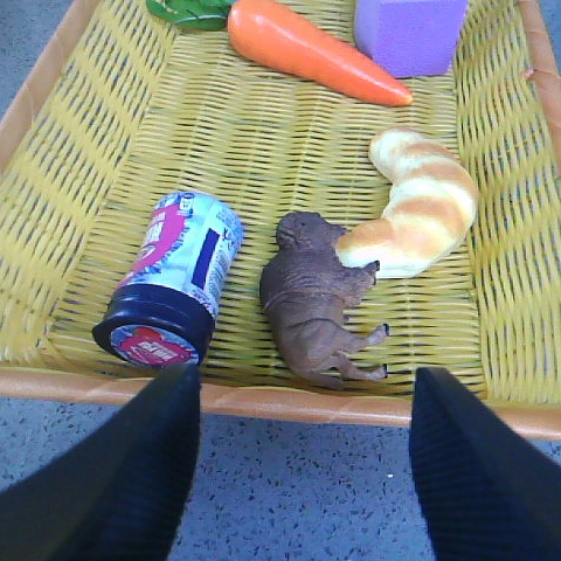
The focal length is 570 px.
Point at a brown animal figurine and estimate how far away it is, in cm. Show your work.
Pixel: (306, 289)
Opposite edges: (308, 213), (335, 387)
Apparent span = √((335 - 308)² + (387 - 213)²) = 176 px
Actual span ≈ 9.1 cm
Distance = focal length · actual span / apparent span = 570 · 9.1 / 176 = 29.5 cm
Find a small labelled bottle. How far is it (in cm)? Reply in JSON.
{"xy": [161, 314], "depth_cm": 24.3}
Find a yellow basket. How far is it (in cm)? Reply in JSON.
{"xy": [136, 110], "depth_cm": 37.5}
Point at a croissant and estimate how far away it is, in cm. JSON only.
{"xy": [426, 219], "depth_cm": 30.3}
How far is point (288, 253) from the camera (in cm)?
29.4
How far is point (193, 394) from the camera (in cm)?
10.7
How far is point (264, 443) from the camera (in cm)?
27.8
